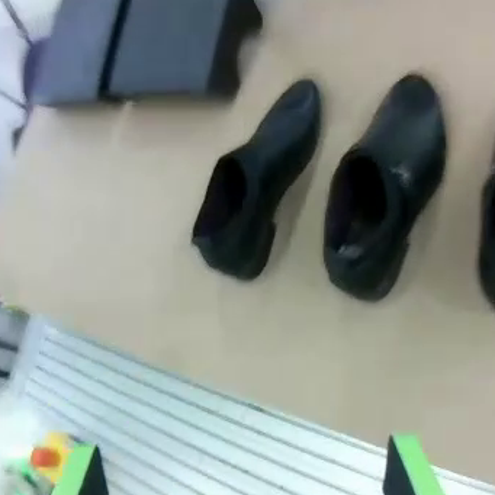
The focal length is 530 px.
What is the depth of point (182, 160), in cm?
75.3
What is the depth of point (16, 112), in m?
2.984
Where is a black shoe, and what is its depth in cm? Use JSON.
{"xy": [234, 228], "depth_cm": 56.4}
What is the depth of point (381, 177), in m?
0.503
